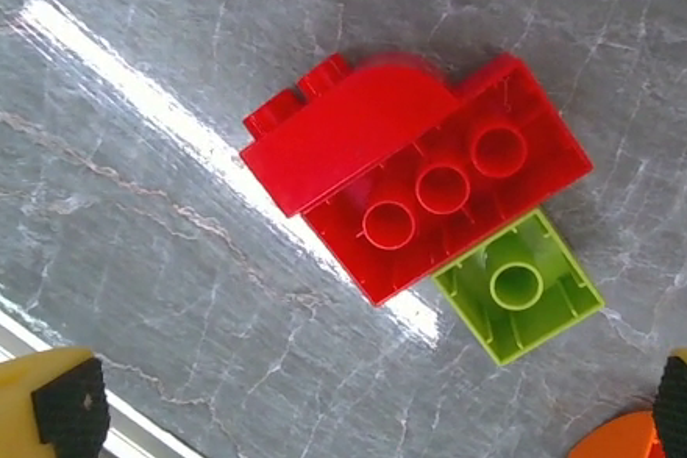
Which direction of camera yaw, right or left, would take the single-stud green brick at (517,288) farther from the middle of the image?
left
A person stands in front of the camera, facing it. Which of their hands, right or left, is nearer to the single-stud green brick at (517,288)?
left
